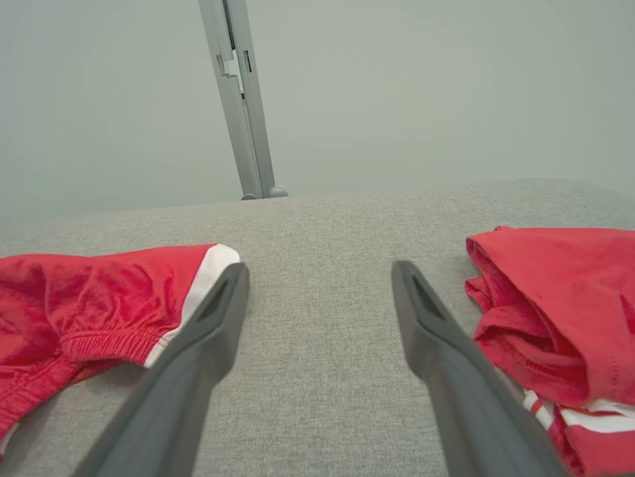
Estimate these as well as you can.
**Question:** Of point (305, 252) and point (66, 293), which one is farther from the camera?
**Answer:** point (305, 252)

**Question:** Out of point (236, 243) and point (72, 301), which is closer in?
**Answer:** point (72, 301)

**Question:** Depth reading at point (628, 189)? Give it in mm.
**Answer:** 750 mm

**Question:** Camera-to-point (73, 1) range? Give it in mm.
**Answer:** 572 mm

